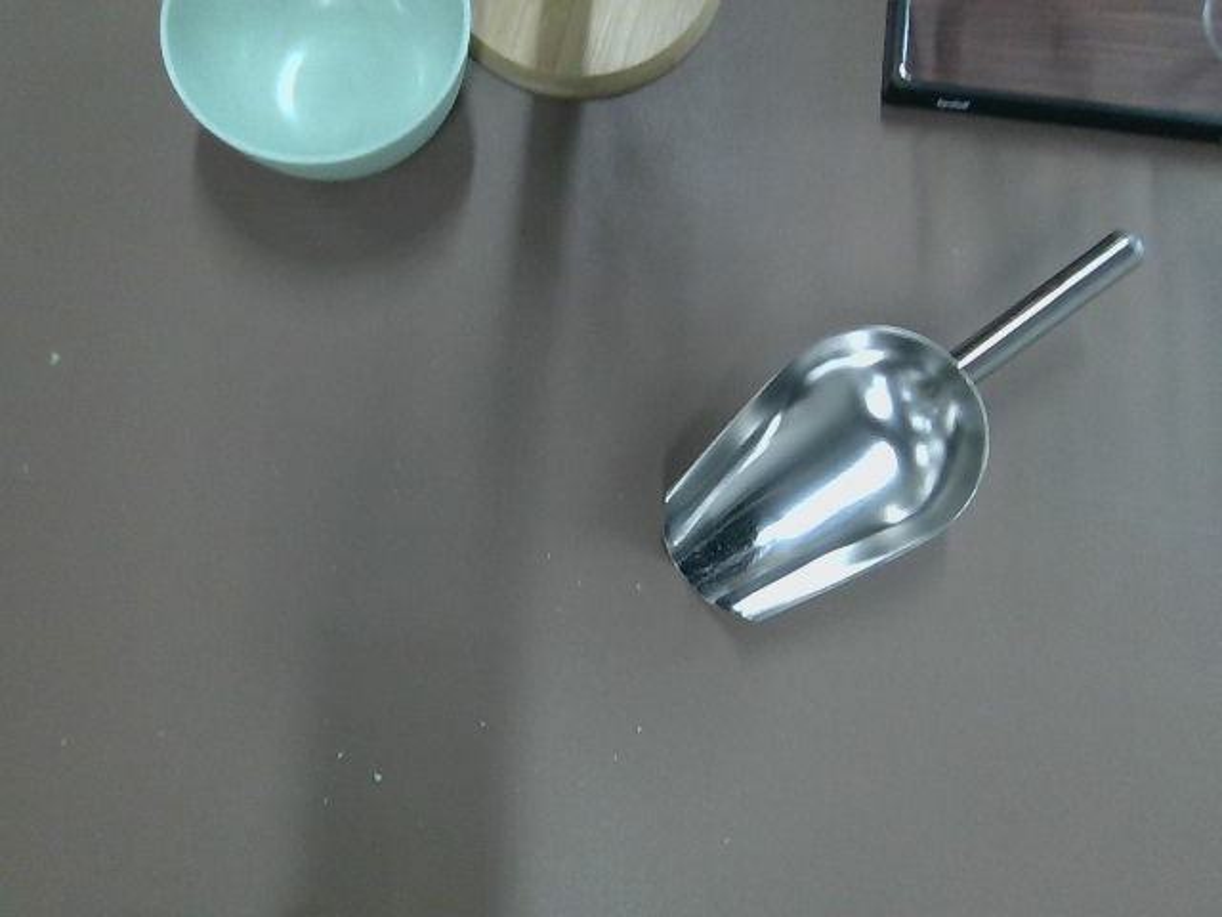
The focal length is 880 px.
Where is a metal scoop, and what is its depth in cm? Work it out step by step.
Pixel: (854, 457)
Endpoints: (870, 327), (961, 510)
Size in pixels = sqrt((961 - 870)^2 + (510 - 327)^2) = 204 px
True size ≈ 8.9 cm
Distance = focal length * true size / size in pixels = 880 * 8.9 / 204 = 38.4 cm
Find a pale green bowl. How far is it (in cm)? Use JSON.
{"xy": [333, 90], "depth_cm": 43.0}
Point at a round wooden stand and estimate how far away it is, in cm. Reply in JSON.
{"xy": [569, 48], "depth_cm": 43.4}
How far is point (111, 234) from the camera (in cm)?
42.6
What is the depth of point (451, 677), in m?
0.399
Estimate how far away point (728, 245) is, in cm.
43.3
